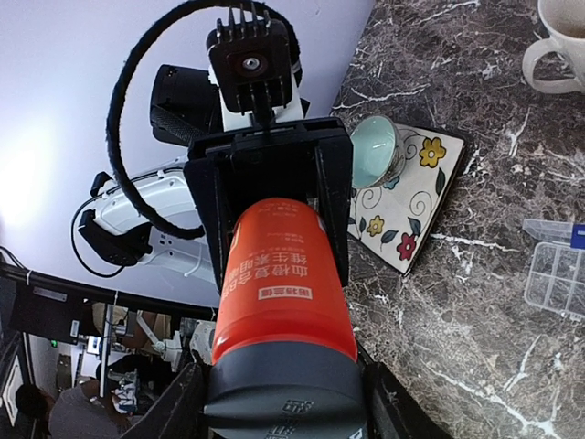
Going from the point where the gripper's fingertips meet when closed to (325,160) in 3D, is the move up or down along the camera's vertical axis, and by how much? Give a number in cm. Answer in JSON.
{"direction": "up", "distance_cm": 8.4}

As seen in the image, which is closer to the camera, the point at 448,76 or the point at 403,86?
the point at 448,76

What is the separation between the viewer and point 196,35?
1.956 ft

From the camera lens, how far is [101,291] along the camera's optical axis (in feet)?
2.38

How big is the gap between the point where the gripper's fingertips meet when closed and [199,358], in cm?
100.1

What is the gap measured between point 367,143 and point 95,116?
22.55 inches

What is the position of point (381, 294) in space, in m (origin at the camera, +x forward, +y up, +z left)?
(0.453, -0.112, -0.149)

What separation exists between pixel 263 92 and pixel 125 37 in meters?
0.62

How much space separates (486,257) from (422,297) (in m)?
0.11

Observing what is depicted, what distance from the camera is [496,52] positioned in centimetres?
33.5

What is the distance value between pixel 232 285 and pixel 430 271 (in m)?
0.35

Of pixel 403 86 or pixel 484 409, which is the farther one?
pixel 403 86

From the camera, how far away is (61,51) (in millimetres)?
498

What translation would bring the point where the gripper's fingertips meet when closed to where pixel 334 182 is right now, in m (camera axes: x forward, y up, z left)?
(0.070, 0.072, -0.026)

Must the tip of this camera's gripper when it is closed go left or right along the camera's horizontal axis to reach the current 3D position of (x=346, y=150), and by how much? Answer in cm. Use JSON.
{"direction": "right", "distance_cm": 3.5}

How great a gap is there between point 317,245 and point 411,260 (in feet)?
1.02

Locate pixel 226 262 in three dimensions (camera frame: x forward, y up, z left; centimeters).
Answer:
(15.1, -2.0, 2.8)

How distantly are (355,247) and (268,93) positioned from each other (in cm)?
42.4

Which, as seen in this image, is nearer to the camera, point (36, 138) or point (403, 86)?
point (403, 86)

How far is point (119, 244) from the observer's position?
0.40m

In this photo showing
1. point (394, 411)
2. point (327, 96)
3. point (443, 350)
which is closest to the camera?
point (394, 411)

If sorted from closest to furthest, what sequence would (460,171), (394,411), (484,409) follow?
1. (394,411)
2. (484,409)
3. (460,171)

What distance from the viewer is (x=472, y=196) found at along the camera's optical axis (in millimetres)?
352

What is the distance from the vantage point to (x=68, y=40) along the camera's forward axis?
0.49m

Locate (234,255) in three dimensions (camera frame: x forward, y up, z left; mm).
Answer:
(134, -15, 21)

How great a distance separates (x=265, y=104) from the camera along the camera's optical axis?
15.2 centimetres

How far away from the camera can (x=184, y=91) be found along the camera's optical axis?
23.1cm
